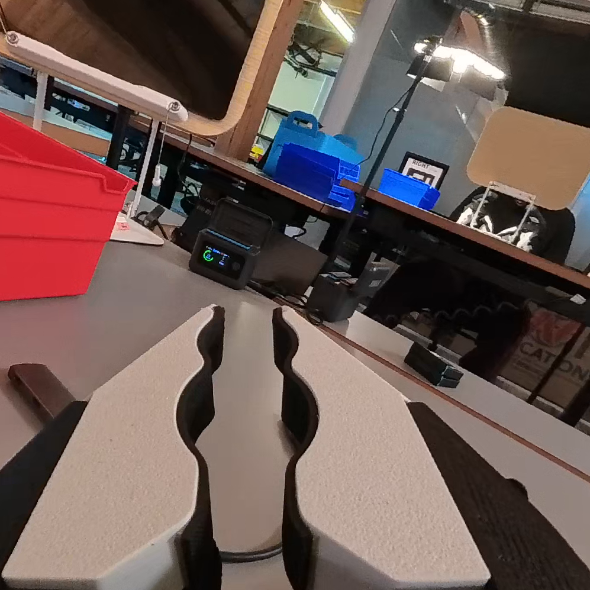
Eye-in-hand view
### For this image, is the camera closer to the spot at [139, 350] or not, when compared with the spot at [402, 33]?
yes

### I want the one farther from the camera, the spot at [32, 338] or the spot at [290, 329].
the spot at [32, 338]

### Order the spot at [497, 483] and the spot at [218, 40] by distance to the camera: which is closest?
the spot at [497, 483]

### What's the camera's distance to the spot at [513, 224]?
approx. 208.3 centimeters

